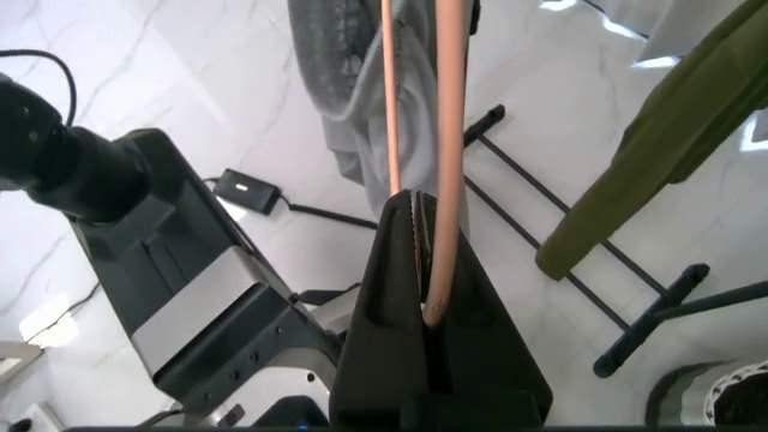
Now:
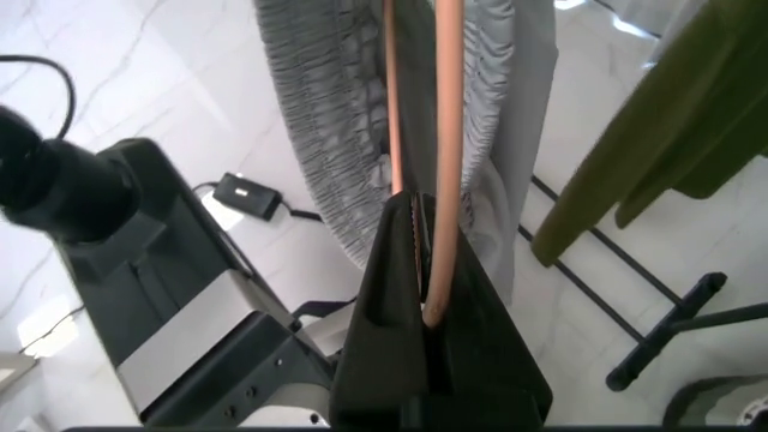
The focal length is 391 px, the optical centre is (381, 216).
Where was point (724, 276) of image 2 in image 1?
[707, 267]
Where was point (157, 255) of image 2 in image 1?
[167, 234]
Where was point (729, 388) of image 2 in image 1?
[705, 369]
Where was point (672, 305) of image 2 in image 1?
[657, 295]
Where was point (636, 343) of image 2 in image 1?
[622, 332]
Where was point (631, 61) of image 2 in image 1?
[621, 61]
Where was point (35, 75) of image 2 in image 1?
[39, 71]
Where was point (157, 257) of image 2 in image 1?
[167, 236]
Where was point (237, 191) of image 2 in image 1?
[237, 186]
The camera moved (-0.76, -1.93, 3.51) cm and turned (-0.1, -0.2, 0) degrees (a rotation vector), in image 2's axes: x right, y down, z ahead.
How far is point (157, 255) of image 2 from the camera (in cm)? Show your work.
In image 1: (167, 234)
Lens distortion: small
With the camera's turn undone = (167, 234) rotated by (0.1, 0.2, 0) degrees = (169, 233)
Parallax in y = 233 - 255 = -22 px
Pixels from centre = 233 - 216 = 17 px
Depth = (focal length * move down - pixels from centre * move ahead) / parallax = (391 * (-1.93) - 17 * 3.51) / (-22) = (-754.63 - 59.67) / (-22) = -814.3 / (-22) = 37.0 cm
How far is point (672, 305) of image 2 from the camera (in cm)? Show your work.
In image 1: (657, 295)
Lens distortion: small
With the camera's turn undone = (657, 295) rotated by (0.1, 0.2, 0) degrees = (659, 294)
Parallax in x = 659 - 672 = -13 px
Pixels from centre = 659 - 381 = 278 px
Depth = (focal length * move right - pixels from centre * move ahead) / parallax = (391 * (-0.76) - 278 * 3.51) / (-13) = (-297.16 - 975.78) / (-13) = -1272.94 / (-13) = 97.9 cm
